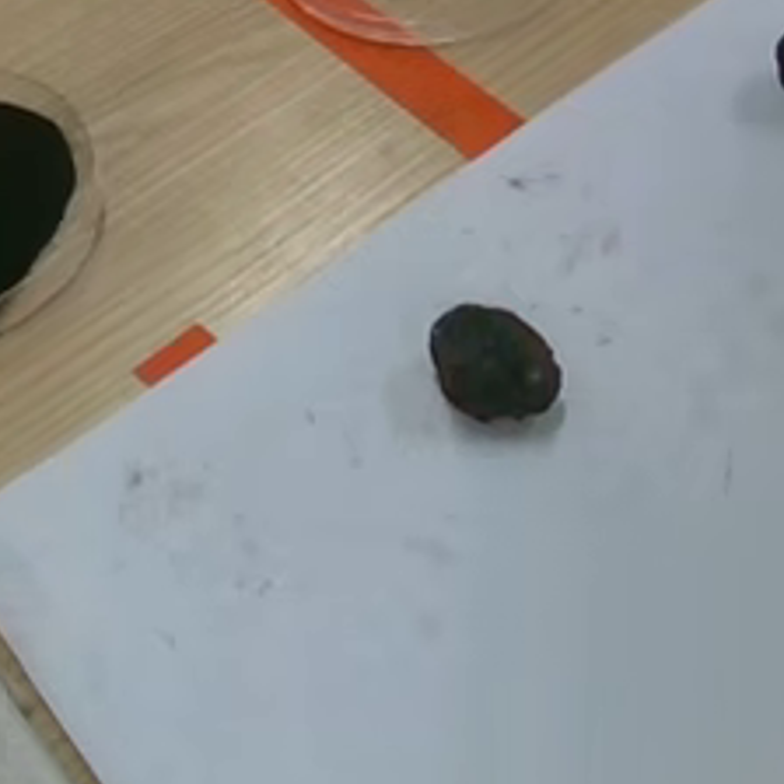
[INFO] the small dark rock at (491, 358) width (real): 2.6cm.
[INFO] the small dark rock at (491, 358) range from camera: 29.8cm.
